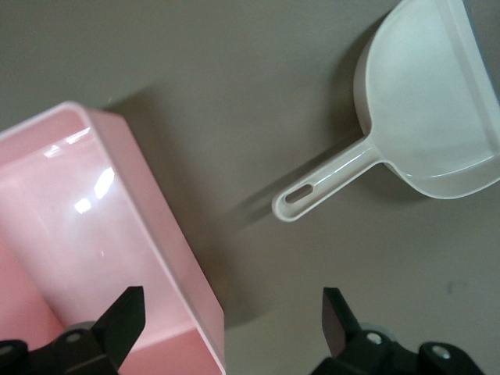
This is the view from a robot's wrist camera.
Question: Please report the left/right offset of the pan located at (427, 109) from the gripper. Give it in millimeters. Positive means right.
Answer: +215

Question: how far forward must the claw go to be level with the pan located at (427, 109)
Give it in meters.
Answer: 0.201

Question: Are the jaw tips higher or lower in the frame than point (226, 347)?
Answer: higher

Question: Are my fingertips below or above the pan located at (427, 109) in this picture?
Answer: below

